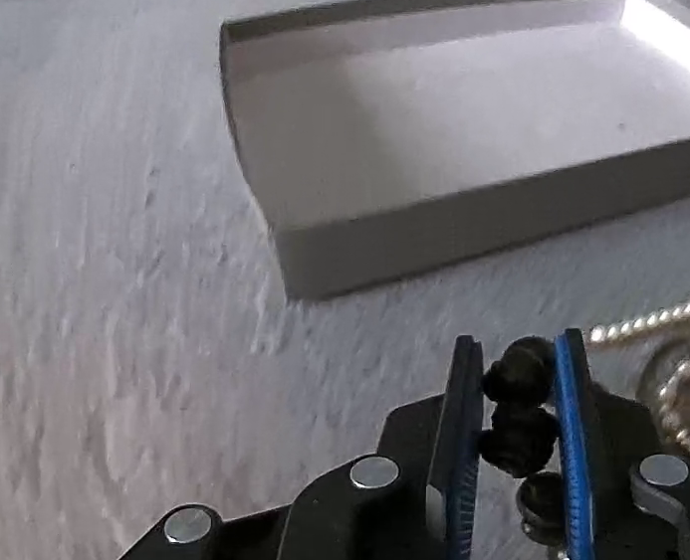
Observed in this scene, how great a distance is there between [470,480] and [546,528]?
2.1 centimetres

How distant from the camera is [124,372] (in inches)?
8.40

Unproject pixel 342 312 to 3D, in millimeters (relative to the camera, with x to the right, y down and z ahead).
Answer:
(-1, 12, 226)

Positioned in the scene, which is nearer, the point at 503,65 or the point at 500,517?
the point at 500,517

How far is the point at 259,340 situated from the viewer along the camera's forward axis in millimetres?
220

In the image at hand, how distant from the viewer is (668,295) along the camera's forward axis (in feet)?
0.706

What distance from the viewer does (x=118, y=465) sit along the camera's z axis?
0.188 metres

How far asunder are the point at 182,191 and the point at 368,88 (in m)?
0.124

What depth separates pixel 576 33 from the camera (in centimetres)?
37.1

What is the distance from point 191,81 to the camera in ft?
1.162

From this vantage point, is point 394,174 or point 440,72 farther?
point 440,72

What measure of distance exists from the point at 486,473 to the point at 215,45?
1.074ft

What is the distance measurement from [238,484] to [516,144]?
20.6 centimetres

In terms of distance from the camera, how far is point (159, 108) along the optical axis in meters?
0.334

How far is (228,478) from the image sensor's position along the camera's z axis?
0.602 feet

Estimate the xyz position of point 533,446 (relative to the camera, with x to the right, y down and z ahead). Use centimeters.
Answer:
(3.1, 3.0, 10.1)

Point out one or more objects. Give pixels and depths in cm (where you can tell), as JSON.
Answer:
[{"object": "pearl strand", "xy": [651, 323]}, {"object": "black bead bracelet", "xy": [517, 422]}, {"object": "shallow grey tray", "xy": [344, 244], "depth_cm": 21.1}]
